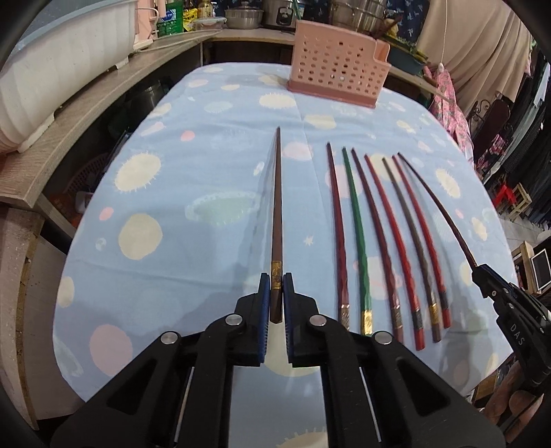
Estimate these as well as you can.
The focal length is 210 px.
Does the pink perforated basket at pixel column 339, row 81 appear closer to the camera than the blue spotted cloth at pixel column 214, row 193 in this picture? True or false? False.
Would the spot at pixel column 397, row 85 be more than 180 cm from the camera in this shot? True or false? False.
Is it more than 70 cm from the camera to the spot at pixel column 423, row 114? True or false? False.
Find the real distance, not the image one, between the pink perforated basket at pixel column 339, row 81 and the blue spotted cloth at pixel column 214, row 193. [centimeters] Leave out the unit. 31.8
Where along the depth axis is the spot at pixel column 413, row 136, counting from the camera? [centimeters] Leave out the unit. 32.1
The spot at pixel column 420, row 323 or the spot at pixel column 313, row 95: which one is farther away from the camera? spot at pixel column 313, row 95
